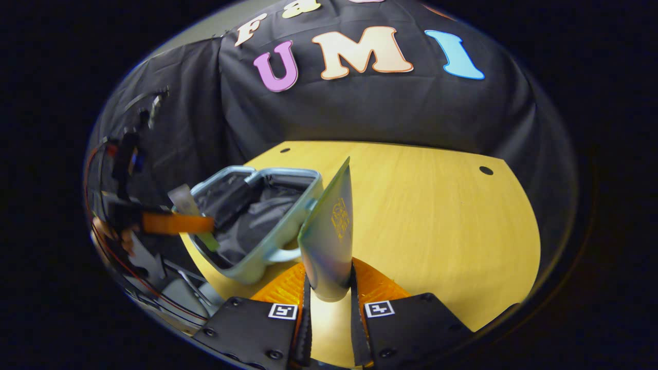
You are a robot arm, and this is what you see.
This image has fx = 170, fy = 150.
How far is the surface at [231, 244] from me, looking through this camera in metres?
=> 0.324
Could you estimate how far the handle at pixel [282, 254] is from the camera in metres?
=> 0.257
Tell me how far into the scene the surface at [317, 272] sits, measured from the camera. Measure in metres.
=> 0.080
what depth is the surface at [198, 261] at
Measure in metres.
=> 0.296
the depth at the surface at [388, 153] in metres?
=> 0.578
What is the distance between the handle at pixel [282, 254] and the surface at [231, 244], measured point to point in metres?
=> 0.168
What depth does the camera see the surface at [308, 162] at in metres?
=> 0.625
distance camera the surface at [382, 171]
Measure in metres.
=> 0.488
